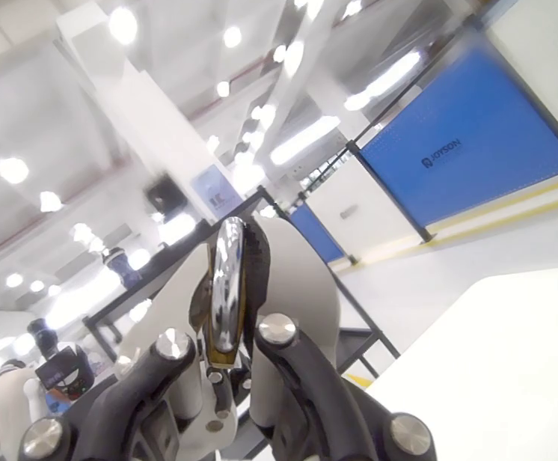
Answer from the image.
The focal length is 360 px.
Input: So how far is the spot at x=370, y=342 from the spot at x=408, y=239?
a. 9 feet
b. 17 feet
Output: a
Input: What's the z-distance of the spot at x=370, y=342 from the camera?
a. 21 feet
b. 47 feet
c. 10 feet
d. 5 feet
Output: d
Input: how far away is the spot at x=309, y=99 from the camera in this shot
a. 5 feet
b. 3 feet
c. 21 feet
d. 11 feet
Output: c
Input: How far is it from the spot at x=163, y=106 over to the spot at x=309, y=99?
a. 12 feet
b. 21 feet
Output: a
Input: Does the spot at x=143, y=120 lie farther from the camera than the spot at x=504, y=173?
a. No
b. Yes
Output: b
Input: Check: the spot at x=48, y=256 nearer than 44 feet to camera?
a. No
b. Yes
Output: b
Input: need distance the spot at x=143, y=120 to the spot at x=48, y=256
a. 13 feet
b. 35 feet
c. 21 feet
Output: a
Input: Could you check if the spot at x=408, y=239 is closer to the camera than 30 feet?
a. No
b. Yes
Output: b
